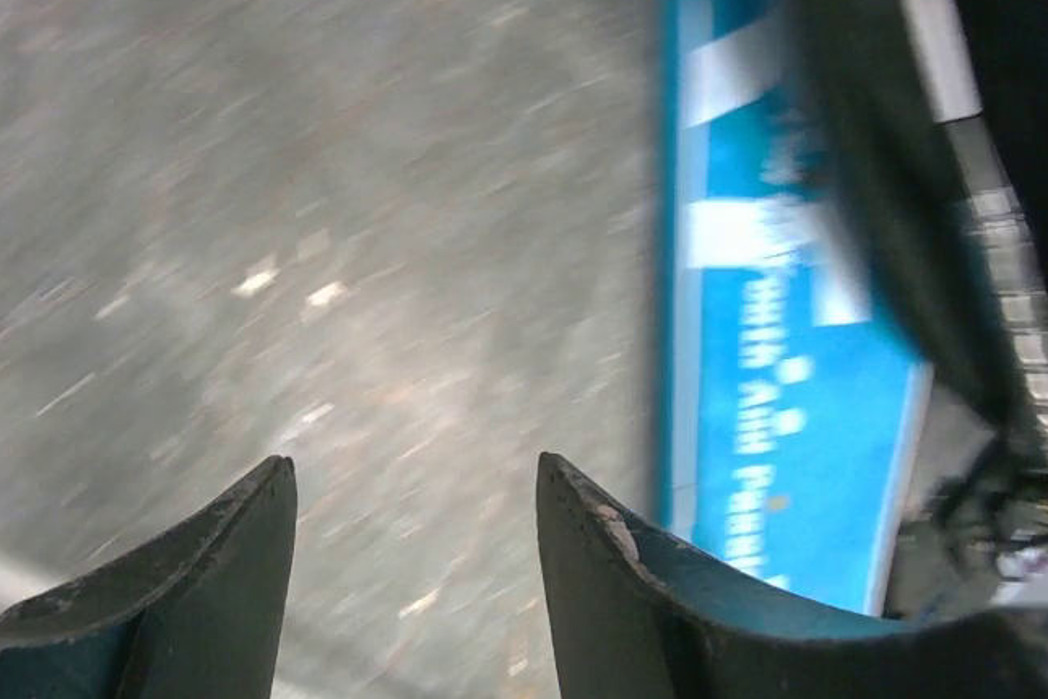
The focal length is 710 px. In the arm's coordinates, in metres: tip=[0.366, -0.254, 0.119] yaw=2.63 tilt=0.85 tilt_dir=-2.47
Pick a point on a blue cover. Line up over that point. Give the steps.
Blue cover: at (798, 387)
Where the gripper would land: (294, 403)
Offset right in the image ≈ 0.230 m
Offset up in the image ≈ -0.006 m, after correcting for the viewing angle (in raw pixels, the point is above the landing spot)
Image right, in the arm's axes = (cos(yaw), sin(yaw)) = (cos(2.63), sin(2.63)) = (-0.872, 0.490)
Image up, in the arm's axes = (-sin(yaw), cos(yaw)) = (-0.490, -0.872)
Move = offset right × image right + offset up × image up = 0.230 × (-0.872, 0.490) + (-0.006) × (-0.490, -0.872) = (-0.198, 0.118) m
New position = tip + move = (0.366, -0.254) + (-0.198, 0.118) = (0.168, -0.136) m
Distance to move = √((-0.198)² + 0.118²) = 0.230 m
Lined up before moving (within 0.02 m)? 0.230 ≥ 0.02, so no
